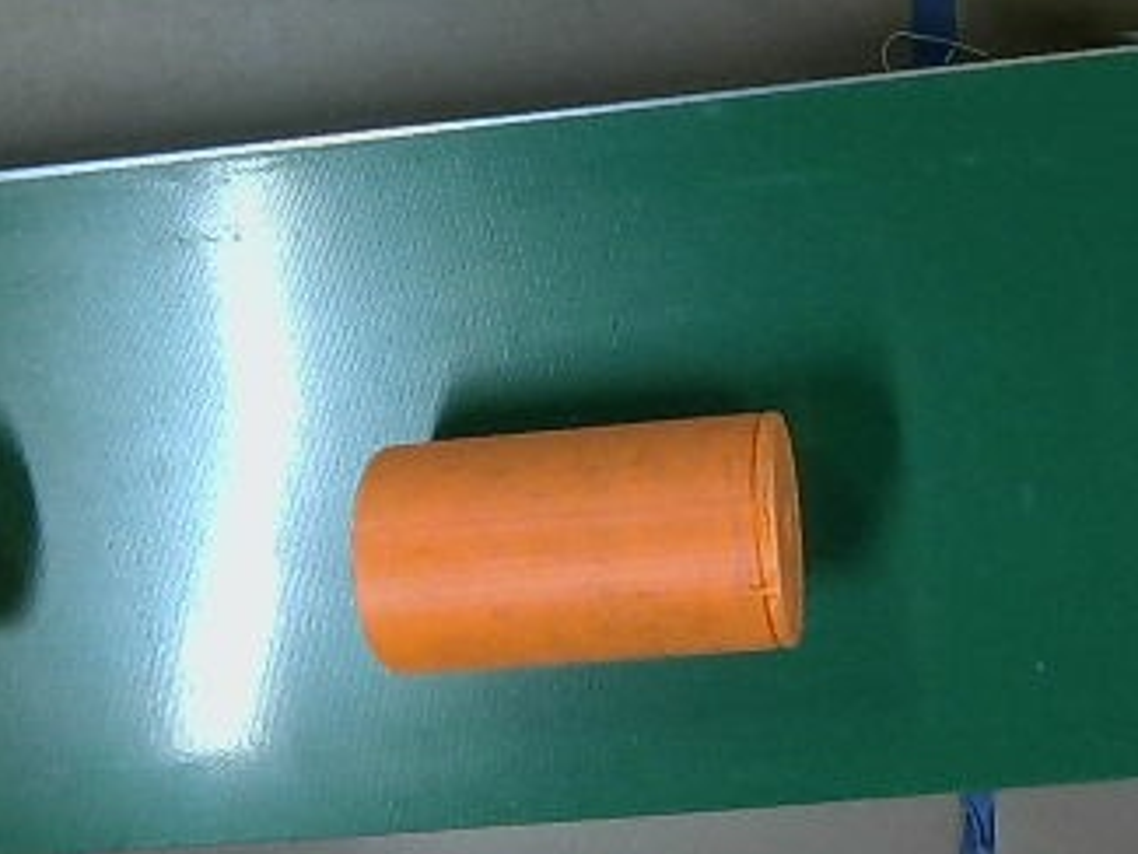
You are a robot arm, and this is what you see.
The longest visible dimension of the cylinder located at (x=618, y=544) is 85 millimetres.
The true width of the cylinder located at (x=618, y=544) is 43 millimetres.
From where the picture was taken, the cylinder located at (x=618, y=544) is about 302 millimetres away.
